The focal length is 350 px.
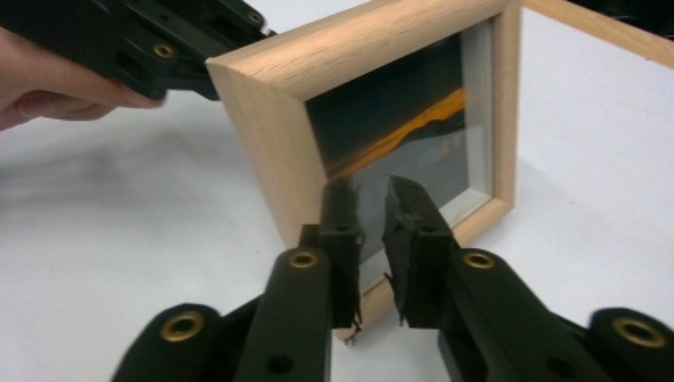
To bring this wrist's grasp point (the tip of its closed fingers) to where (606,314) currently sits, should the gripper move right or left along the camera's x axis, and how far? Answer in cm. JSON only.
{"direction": "right", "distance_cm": 3.8}

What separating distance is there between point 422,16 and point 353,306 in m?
0.097

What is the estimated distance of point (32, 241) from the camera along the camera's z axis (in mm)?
193

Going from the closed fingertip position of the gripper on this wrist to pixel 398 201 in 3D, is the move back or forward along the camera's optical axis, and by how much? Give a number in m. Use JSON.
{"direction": "back", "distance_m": 0.019}

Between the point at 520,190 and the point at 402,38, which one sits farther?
the point at 520,190

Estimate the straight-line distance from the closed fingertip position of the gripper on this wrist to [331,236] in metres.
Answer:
0.038

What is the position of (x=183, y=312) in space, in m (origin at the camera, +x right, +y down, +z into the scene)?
(-0.027, 0.022, 0.061)

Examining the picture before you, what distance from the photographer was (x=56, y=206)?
208mm

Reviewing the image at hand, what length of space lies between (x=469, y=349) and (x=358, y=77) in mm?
91

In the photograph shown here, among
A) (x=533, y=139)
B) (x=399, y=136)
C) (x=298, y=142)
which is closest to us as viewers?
(x=298, y=142)

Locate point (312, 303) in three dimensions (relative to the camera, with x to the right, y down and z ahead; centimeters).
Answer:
(-0.4, 2.0, 6.0)

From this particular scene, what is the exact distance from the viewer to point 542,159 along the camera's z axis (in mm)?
225

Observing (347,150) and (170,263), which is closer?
(347,150)

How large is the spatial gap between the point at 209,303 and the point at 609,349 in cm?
16.0

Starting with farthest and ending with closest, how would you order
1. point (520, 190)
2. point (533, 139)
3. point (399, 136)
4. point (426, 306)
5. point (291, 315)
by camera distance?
point (533, 139) > point (520, 190) > point (399, 136) > point (426, 306) > point (291, 315)

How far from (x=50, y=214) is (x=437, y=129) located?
0.226 meters

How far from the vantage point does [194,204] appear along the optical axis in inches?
8.17

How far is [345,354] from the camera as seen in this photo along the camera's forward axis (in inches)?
6.11

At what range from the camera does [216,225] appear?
198mm

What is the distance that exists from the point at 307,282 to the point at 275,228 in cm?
13.3

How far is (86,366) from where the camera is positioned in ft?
0.504

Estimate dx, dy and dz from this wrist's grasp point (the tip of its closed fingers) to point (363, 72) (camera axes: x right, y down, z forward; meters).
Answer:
(0.000, -0.046, 0.002)

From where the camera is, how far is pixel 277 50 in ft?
0.326

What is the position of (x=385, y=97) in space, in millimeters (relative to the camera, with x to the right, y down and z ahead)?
(19, -36, 133)

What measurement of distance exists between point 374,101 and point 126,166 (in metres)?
0.182

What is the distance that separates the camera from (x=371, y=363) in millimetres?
153
